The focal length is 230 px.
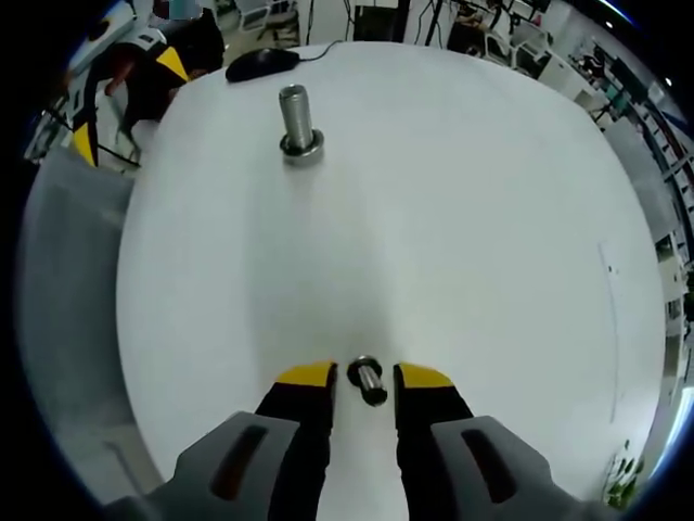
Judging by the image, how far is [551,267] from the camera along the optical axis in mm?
161

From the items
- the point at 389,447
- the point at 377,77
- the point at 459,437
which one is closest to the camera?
the point at 459,437

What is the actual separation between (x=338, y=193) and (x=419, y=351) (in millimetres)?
125

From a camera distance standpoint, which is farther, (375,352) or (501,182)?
(501,182)

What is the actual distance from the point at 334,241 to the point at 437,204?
0.281 ft

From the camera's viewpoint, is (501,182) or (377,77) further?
(377,77)

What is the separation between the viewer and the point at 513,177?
18.5cm

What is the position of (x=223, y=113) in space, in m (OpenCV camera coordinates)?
(-0.156, -0.181, 0.196)

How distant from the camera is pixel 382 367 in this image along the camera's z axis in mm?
131

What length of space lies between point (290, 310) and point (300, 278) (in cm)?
2.3

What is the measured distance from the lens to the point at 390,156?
0.589ft

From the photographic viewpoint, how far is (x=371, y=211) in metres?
0.16

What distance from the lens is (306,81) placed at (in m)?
0.21

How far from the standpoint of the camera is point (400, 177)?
174mm

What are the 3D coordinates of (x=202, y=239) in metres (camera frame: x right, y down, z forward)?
(-0.121, -0.021, 0.153)

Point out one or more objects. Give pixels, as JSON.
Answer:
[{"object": "small bolt", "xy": [368, 380]}, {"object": "ring", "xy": [301, 148]}]

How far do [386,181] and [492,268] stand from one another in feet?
0.35

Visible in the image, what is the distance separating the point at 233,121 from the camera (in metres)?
0.19
